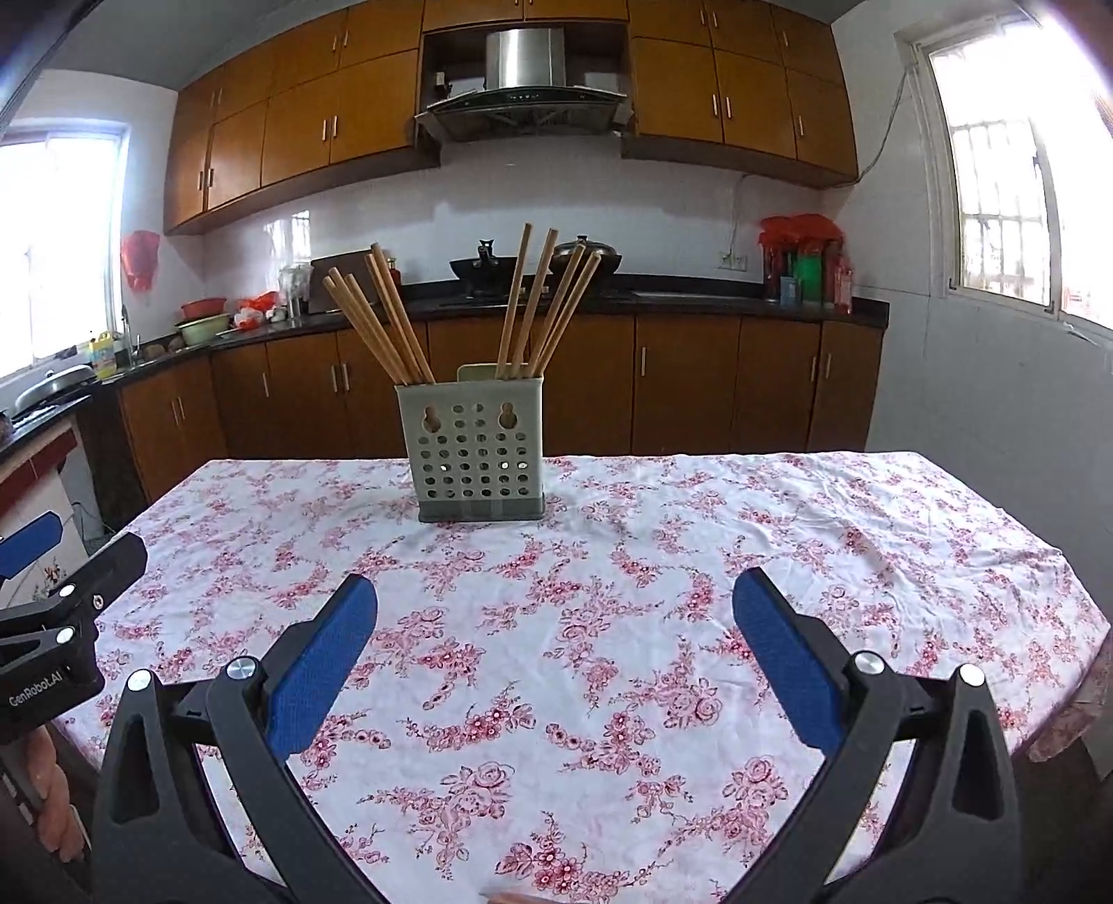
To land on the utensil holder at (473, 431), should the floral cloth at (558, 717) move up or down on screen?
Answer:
up
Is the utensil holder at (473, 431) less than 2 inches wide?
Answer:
No.
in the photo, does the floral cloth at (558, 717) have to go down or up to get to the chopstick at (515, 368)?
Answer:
up
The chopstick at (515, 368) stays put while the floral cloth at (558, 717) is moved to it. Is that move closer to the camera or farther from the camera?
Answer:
farther
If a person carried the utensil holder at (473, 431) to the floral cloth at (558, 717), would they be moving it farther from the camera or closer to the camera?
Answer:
closer
